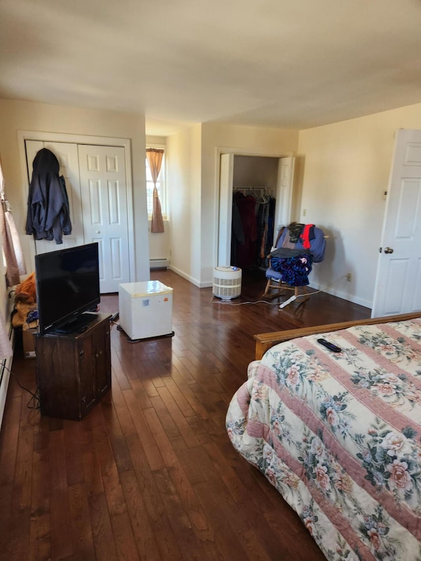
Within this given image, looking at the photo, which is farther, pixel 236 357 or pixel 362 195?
pixel 362 195

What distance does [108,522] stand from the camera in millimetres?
1591

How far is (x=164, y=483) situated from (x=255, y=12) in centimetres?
247

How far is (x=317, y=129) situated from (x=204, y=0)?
154 inches

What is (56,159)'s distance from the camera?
432 centimetres

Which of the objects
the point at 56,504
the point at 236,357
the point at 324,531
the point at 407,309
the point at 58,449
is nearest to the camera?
the point at 324,531

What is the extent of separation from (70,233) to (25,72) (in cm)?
195

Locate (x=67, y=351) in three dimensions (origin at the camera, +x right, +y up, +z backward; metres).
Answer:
(-0.86, -0.43, -2.16)

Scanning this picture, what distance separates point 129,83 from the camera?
3.18 m

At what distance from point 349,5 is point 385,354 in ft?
5.68

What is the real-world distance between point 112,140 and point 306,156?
2.87 metres

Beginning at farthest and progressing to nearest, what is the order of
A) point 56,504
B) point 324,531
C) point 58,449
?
point 58,449, point 56,504, point 324,531

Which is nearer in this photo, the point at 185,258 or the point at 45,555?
the point at 45,555

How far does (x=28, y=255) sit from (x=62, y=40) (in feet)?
9.08

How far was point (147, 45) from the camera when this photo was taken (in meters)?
2.34

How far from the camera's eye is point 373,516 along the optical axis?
1195 mm

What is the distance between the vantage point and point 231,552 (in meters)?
1.47

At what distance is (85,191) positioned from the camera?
4.60 metres

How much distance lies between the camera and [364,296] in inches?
186

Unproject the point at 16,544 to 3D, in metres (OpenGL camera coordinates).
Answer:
(-0.80, -1.08, -1.48)

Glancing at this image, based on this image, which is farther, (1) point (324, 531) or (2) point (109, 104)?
(2) point (109, 104)

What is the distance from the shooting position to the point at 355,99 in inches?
143

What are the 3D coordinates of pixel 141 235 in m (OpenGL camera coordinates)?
(-0.96, 0.63, -5.00)
